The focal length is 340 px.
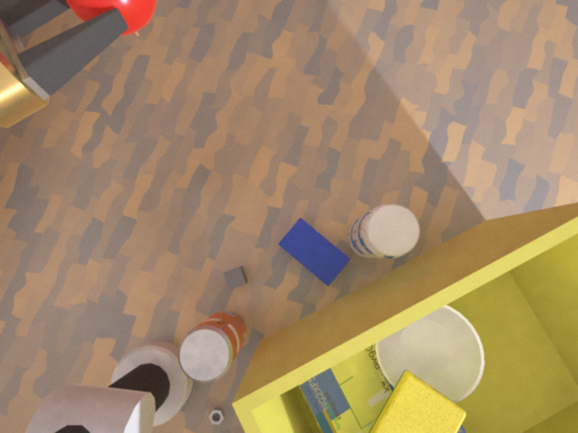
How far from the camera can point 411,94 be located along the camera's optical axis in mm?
555

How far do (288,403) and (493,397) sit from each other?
0.306m

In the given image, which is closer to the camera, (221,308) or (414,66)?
(221,308)

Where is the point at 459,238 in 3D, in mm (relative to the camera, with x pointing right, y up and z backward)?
(251, -32, -496)

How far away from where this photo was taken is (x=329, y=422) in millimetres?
411

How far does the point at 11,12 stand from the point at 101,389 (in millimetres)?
372

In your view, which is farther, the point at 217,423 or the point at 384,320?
the point at 217,423

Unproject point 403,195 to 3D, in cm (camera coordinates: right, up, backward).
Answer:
(18.2, 3.4, -53.5)

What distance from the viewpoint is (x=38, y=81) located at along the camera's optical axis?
255 millimetres

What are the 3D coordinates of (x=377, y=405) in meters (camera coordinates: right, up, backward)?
(0.112, -0.239, -0.424)

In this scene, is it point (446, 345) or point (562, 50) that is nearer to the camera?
point (446, 345)

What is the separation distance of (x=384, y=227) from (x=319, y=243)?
0.422 ft

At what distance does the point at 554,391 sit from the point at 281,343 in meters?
0.415

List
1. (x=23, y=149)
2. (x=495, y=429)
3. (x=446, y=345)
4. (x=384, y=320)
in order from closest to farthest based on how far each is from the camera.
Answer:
1. (x=384, y=320)
2. (x=446, y=345)
3. (x=495, y=429)
4. (x=23, y=149)

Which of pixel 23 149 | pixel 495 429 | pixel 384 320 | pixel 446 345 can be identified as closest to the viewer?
pixel 384 320

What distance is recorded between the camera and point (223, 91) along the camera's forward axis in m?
0.563

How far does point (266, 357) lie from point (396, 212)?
0.745ft

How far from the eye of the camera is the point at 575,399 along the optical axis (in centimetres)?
49.0

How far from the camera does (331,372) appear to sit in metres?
0.424

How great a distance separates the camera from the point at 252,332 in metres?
0.515

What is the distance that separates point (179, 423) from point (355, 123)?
538mm

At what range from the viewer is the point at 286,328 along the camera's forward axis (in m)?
0.502

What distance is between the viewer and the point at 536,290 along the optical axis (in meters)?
0.473
